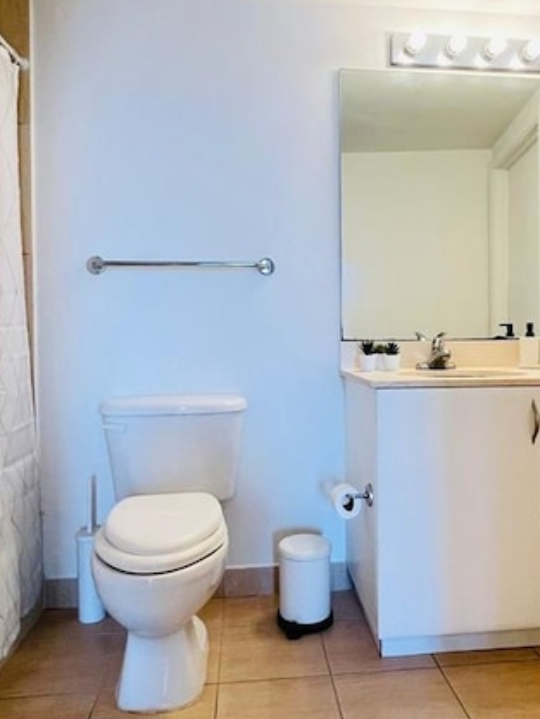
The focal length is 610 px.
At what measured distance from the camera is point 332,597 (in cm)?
223

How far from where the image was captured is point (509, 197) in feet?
7.41

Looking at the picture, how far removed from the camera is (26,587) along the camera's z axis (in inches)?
80.8

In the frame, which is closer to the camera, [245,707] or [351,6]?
[245,707]

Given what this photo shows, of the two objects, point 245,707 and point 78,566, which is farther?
point 78,566

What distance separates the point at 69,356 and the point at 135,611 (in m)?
1.01

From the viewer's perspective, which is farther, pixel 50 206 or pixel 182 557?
pixel 50 206

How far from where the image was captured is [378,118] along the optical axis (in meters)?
2.20

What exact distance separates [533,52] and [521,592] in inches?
76.2

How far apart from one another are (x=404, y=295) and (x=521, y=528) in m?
0.92

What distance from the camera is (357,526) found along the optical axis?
208 cm

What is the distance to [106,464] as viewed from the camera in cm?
220

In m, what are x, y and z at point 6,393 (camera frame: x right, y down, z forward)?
(-0.78, 0.10, 1.88)

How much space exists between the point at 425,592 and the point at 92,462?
1217 mm

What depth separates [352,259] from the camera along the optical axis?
2225 millimetres

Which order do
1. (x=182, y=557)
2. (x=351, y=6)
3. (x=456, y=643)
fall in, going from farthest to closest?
(x=351, y=6), (x=456, y=643), (x=182, y=557)

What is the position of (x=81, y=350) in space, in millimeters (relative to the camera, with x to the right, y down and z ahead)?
(-655, -35, 2206)

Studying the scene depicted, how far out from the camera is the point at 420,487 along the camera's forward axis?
1.71m

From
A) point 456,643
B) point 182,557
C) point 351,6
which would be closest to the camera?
point 182,557

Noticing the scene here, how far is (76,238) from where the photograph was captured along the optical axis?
2.19 m

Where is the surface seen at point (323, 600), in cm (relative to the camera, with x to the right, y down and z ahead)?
(18, 79, 199)

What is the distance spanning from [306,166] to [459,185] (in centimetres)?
59

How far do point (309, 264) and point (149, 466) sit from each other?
907 millimetres
